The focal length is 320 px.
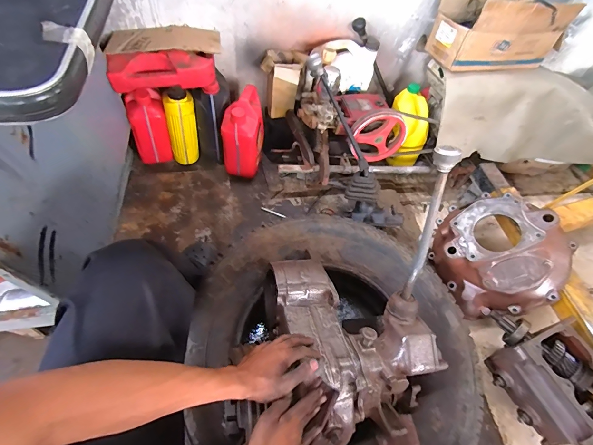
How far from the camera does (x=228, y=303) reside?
77.5 centimetres

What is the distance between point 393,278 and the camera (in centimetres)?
85.4

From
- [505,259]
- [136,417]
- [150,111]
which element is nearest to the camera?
[136,417]

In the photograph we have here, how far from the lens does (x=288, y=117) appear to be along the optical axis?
1.171 metres

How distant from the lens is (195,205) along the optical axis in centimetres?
112.9

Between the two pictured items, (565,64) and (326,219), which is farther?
(565,64)

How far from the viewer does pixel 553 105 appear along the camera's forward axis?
3.265 feet

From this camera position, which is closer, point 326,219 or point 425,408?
point 425,408

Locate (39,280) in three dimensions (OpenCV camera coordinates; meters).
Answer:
(-0.426, 0.095, 0.524)

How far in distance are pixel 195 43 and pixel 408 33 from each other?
2.348ft

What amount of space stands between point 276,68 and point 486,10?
0.604 meters

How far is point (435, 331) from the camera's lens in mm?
775

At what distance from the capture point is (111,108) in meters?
0.815

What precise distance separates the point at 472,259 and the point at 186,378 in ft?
2.506

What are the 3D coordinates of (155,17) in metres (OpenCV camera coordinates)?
(-0.413, -0.600, 0.898)

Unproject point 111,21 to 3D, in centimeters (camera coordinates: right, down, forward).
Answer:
(-53.6, -58.5, 88.9)

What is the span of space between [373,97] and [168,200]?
81.7cm

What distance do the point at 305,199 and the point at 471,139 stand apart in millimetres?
588

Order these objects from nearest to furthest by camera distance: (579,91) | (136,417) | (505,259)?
(136,417) → (505,259) → (579,91)

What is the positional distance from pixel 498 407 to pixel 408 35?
117.3 cm

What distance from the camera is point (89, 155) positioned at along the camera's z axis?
70.7 centimetres

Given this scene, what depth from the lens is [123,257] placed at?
42.7 cm
